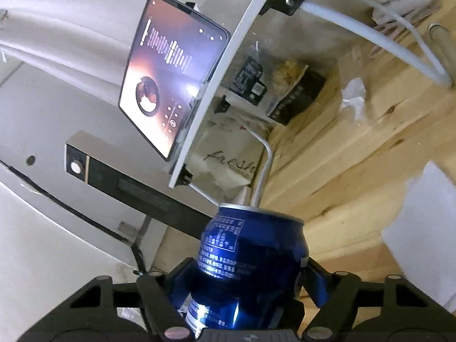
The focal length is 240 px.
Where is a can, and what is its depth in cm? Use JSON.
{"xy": [253, 253], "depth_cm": 11.6}
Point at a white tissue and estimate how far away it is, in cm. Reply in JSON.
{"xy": [438, 239], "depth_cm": 14.1}
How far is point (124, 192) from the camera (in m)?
0.606
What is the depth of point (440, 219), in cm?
14.4
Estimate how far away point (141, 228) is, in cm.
74.8
